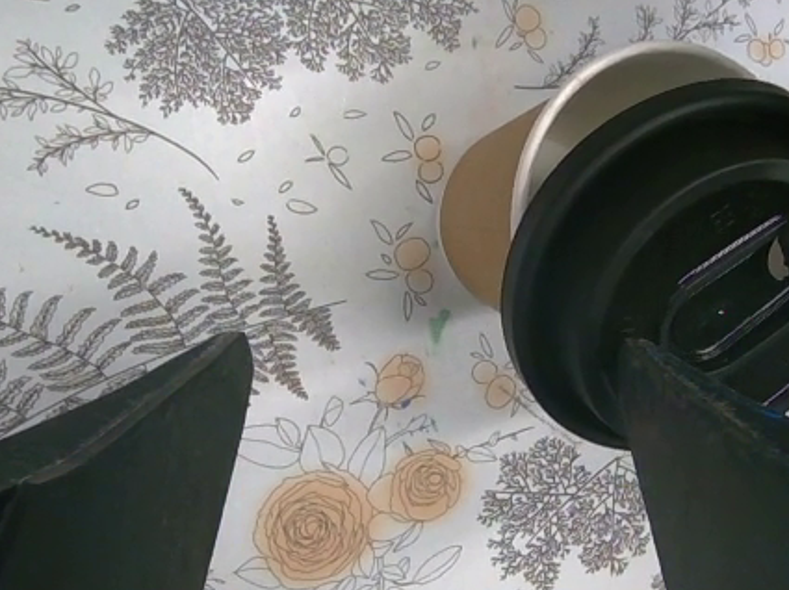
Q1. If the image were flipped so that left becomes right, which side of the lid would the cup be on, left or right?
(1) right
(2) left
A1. (1) right

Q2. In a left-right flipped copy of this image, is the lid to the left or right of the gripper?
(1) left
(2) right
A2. (1) left

